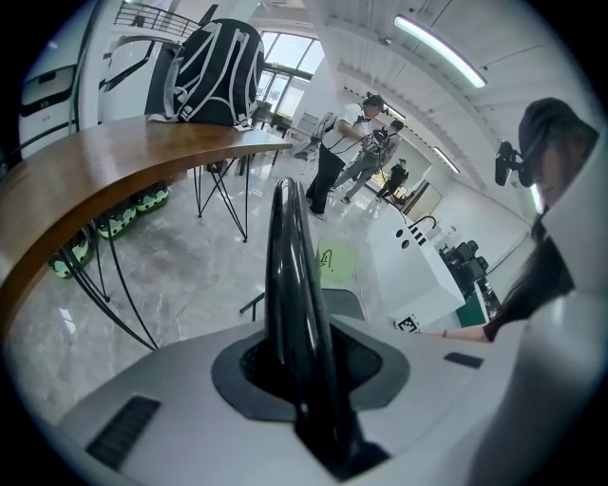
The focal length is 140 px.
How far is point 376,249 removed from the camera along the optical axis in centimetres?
179.8

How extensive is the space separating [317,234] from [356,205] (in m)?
1.846

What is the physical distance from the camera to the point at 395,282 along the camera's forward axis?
1.264 metres

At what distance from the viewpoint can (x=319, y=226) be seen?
1.663 metres

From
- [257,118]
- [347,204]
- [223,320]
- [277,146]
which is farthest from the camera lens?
[347,204]

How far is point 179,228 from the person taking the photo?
83.4 centimetres

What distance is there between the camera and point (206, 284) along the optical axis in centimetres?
71.8

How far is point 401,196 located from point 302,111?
5030 millimetres

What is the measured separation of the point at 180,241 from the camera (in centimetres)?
78.3

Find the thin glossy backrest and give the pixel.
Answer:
(289,276)

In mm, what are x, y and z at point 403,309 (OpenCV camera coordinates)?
(857, 582, 1068)

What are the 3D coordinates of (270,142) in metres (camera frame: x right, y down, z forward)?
(-0.134, -0.376, 0.457)

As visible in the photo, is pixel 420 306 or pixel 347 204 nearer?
pixel 420 306

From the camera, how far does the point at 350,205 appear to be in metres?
2.699

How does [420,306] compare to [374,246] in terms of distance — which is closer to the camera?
[420,306]

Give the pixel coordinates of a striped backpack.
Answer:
[215, 71]

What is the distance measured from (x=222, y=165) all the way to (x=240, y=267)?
4.753 ft

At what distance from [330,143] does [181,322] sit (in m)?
1.895

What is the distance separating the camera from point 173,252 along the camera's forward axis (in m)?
0.716
